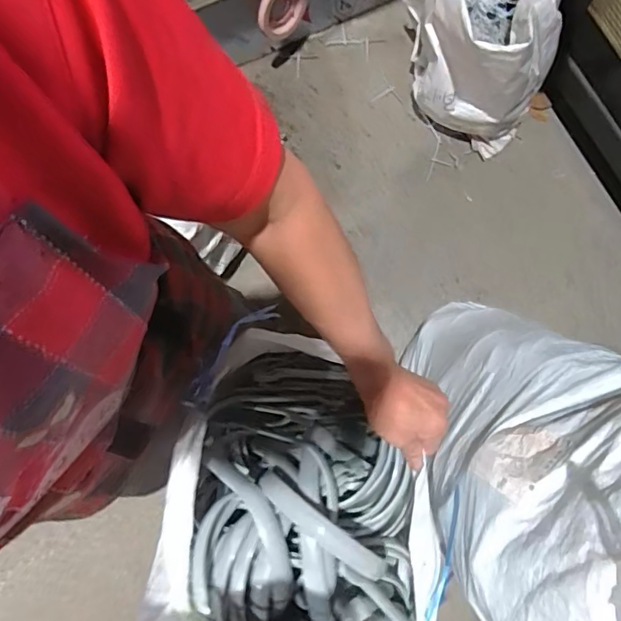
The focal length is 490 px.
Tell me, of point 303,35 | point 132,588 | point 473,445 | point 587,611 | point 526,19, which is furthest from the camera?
point 303,35

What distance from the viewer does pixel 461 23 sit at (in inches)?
37.47

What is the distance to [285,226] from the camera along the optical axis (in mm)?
342

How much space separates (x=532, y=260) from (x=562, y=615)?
0.945m

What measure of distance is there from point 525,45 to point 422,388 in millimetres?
816

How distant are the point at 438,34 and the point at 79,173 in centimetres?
110.5

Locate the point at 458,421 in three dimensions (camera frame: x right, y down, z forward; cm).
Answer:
(23.8, 17.0, 75.3)

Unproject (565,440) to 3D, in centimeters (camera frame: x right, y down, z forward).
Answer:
(30.6, 15.2, 55.6)

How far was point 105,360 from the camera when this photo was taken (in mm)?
267

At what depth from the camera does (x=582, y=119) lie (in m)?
1.172

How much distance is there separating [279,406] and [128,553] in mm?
871

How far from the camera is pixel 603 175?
119.4cm

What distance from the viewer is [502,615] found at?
53.1 centimetres

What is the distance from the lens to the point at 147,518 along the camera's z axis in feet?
3.963

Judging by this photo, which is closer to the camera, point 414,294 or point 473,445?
point 473,445

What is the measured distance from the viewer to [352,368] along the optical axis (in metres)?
0.442

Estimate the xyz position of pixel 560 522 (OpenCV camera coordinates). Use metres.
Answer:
(0.259, 0.214, 0.485)

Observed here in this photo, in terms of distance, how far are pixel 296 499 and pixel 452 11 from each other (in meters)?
0.995

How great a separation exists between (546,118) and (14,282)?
4.684 ft

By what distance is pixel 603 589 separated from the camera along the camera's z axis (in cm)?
42.5

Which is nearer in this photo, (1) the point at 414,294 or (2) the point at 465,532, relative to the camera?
(2) the point at 465,532

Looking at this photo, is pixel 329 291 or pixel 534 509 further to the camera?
pixel 534 509

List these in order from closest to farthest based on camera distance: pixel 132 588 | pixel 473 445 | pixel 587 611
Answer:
pixel 587 611, pixel 473 445, pixel 132 588
